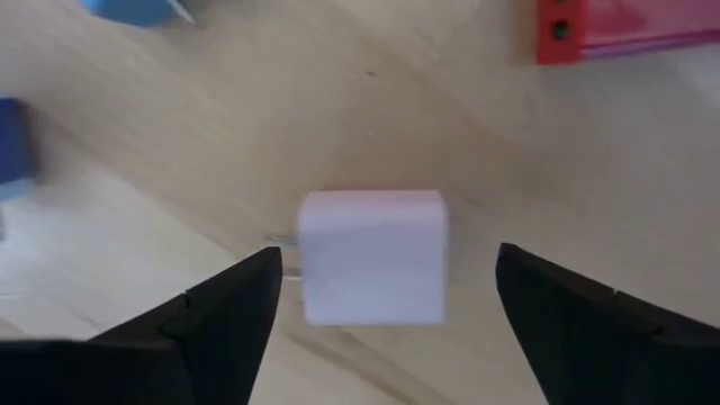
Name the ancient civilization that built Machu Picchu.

The Inca civilization built Machu Picchu.

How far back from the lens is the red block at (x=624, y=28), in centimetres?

8.8 cm

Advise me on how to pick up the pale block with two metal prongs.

Grip its sides, avoiding the prongs.

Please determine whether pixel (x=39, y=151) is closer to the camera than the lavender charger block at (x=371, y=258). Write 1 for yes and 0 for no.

0

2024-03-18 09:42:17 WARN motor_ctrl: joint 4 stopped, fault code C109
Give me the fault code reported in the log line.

C109

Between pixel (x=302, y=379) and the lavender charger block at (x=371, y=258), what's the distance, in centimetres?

8.0 cm

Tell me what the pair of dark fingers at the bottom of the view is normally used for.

They are used for grasping and holding objects.

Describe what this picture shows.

A blurry view down at a light wood-like surface shows a pale block with two thin metal prongs between two dark gripper fingers, with blue and red objects near the edges.

